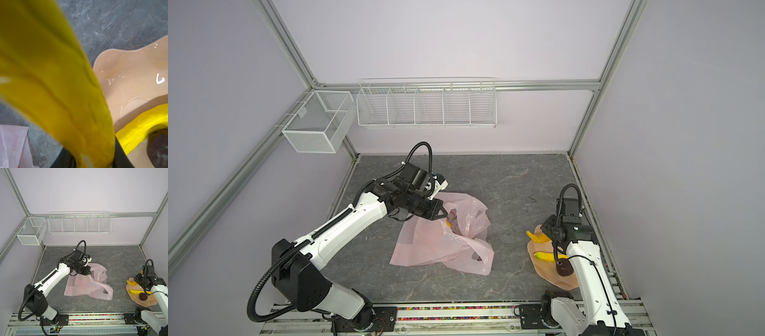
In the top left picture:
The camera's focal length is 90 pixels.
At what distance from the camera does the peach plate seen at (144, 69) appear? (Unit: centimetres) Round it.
15
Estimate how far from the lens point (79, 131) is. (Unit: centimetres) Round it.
5
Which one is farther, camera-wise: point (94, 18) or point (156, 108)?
point (94, 18)
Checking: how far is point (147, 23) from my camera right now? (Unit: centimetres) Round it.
17
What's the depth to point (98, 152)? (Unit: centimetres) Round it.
7
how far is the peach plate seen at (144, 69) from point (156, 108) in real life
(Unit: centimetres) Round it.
6
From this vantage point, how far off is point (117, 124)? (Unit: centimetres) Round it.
19
